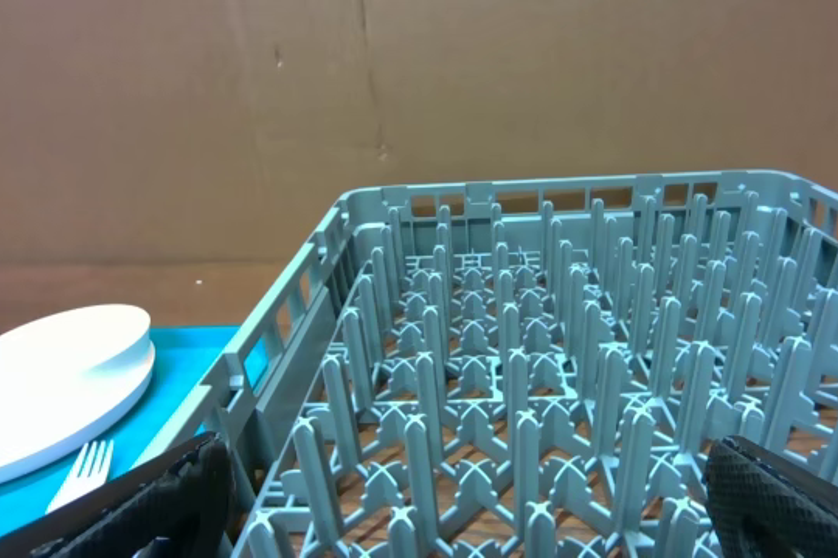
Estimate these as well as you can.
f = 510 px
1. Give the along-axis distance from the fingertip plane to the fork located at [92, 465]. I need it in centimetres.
For the fingertips to be even with the fork located at [92, 465], the arm must advance 17.3 centimetres.
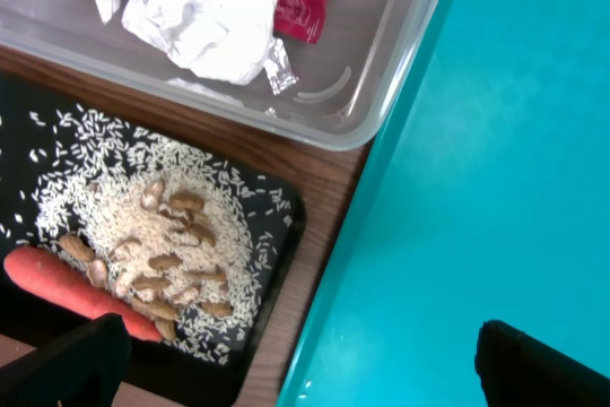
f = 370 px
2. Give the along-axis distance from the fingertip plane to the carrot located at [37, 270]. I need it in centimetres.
For the fingertips to be even with the carrot located at [37, 270], the arm must advance 15.6 centimetres.
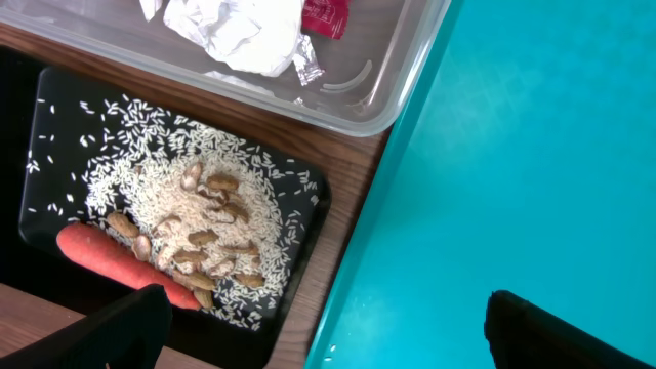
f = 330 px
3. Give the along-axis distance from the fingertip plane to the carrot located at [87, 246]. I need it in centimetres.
For the fingertips to be even with the carrot located at [87, 246], the arm must advance 15.6 centimetres.
